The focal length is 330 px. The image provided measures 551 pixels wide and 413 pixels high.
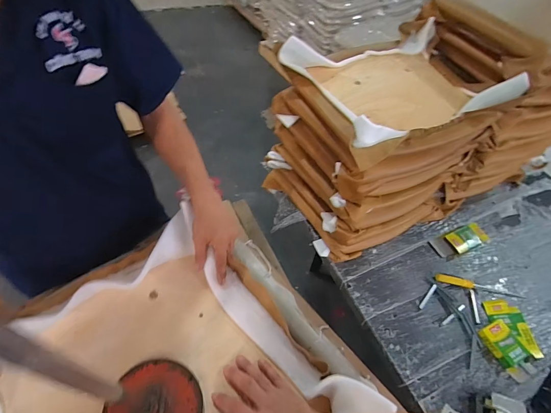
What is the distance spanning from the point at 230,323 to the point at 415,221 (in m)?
0.801

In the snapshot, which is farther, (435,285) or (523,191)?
(523,191)

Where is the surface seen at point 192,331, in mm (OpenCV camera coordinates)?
(-149, 224, 597)

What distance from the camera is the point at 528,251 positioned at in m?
1.142

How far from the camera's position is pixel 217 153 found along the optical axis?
217.1 centimetres

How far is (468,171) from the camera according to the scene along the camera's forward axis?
110.1cm

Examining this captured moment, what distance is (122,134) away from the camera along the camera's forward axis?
0.644 m

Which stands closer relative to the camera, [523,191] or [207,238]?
[207,238]

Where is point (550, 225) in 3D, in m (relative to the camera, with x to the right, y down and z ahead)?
(1.000, 0.070, 1.207)

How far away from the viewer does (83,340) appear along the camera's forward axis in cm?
53.8

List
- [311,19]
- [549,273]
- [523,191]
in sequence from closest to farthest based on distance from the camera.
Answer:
[549,273] < [523,191] < [311,19]

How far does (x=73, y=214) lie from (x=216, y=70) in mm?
2220

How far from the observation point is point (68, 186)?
0.557 metres

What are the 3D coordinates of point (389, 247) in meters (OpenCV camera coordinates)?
(0.381, 0.136, 1.115)

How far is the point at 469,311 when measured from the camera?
1.009 m

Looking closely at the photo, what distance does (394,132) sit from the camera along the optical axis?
76.1 centimetres

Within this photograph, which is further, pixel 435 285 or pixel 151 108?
pixel 435 285

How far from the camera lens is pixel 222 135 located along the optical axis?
2560 millimetres

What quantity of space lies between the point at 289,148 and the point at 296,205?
20.7cm

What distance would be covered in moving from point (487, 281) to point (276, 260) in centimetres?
96.6

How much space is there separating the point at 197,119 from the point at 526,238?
2158 mm

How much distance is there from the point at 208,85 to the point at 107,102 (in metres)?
2.130

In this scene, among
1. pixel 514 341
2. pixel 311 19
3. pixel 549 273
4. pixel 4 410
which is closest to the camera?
pixel 4 410
